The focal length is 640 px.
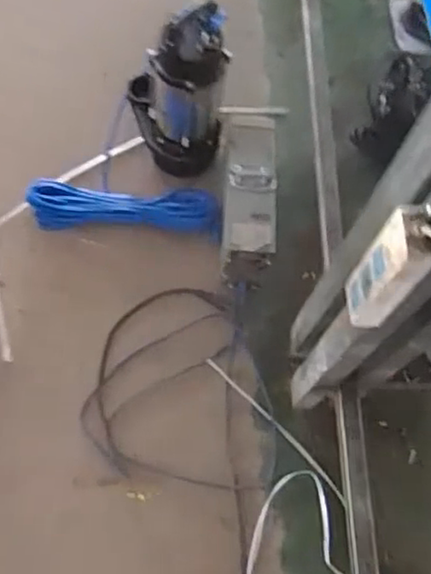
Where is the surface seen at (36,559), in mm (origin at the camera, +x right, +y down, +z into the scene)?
(-298, 451, 1082)

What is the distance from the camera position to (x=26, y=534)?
109.1cm

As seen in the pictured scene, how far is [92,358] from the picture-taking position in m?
1.169

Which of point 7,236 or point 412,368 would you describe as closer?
point 412,368

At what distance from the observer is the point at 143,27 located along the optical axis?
4.748 ft

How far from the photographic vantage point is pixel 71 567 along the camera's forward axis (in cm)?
108.1

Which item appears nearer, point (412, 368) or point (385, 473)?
point (412, 368)

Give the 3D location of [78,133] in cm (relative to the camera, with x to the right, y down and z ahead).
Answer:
(-29.7, -33.3, 136.1)

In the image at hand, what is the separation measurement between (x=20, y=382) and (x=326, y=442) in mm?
549

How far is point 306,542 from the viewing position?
1092mm

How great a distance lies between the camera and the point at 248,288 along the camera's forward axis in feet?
4.027

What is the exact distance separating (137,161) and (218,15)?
0.396 meters

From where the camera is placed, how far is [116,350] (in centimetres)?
117.8

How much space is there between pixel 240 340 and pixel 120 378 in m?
0.230

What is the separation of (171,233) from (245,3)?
59.7 cm

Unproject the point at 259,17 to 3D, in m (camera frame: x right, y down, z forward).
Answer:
(0.101, -0.627, 1.463)

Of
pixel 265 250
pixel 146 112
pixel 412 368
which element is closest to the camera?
pixel 412 368

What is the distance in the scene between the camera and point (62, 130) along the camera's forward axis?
1.375 meters

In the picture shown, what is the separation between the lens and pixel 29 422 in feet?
3.704

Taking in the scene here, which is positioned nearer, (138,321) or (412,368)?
(412,368)

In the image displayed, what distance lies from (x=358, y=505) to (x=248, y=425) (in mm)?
256

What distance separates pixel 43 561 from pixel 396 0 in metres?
1.398

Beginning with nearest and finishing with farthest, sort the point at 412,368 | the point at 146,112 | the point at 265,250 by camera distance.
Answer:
the point at 412,368, the point at 265,250, the point at 146,112
